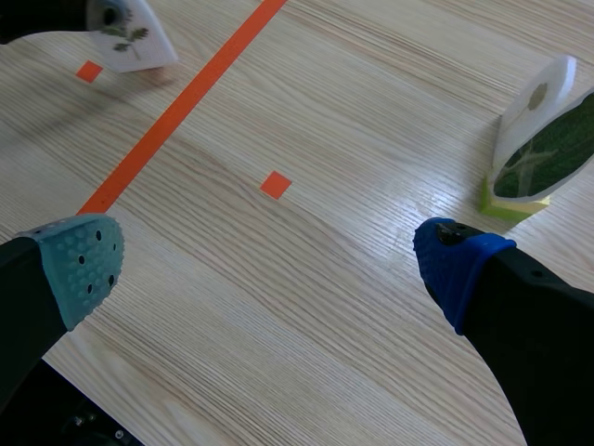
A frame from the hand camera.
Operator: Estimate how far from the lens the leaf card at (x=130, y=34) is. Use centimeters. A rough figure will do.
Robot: Its depth is about 28 cm.
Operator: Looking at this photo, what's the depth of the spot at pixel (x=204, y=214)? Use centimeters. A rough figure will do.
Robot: Close to 30 cm.
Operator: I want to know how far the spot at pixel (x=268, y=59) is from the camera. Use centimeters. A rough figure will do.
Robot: That's 35 cm.
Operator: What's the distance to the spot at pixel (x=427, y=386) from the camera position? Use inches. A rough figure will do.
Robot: Roughly 10 in.
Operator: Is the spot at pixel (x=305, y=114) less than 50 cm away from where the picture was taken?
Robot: yep
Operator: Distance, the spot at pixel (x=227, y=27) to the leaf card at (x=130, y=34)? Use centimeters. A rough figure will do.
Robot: Looks like 11 cm.
